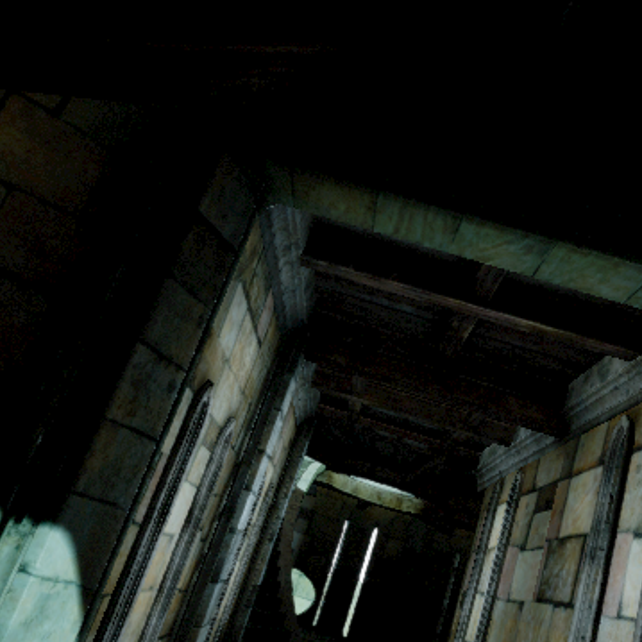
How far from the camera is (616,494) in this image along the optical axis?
435 cm

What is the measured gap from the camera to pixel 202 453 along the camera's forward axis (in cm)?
430

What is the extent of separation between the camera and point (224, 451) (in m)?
4.82

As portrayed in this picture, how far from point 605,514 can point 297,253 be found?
3350mm

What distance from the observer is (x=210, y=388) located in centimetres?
388

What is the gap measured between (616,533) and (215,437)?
3234mm

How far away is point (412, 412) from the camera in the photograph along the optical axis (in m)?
7.77

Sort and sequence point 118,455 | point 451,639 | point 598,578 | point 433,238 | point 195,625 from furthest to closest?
point 451,639 → point 195,625 → point 598,578 → point 433,238 → point 118,455

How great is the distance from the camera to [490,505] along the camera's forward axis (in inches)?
319

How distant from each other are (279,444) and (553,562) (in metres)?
4.02

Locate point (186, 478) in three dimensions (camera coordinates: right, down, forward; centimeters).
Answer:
(-98, 117, 406)

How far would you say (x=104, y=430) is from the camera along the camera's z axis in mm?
2498

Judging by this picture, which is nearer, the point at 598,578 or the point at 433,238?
the point at 433,238

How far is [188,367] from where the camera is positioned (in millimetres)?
3113

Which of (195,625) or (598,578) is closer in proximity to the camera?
(598,578)

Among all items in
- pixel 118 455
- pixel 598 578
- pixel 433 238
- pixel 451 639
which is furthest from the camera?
pixel 451 639

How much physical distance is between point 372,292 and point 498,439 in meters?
3.26

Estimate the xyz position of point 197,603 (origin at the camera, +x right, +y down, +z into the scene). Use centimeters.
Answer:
(-118, 271, 511)

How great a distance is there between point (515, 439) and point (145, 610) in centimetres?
529

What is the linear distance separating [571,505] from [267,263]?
3.64 metres

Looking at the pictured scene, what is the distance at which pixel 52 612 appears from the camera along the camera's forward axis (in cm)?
228

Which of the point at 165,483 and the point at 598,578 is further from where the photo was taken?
the point at 598,578

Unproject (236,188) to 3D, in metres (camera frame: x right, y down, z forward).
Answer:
(-0.44, -0.66, 3.17)
